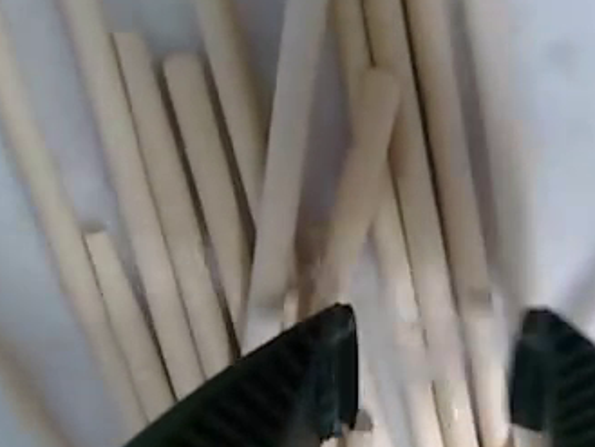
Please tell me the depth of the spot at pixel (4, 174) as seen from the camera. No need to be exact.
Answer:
approx. 14 centimetres
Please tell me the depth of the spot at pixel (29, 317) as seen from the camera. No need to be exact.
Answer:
approx. 15 centimetres
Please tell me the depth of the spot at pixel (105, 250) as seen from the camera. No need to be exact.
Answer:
approx. 14 centimetres
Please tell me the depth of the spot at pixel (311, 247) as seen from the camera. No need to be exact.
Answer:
approx. 13 centimetres
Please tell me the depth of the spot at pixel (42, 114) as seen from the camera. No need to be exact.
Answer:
approx. 13 centimetres
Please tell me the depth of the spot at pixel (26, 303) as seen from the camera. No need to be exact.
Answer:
approx. 15 centimetres
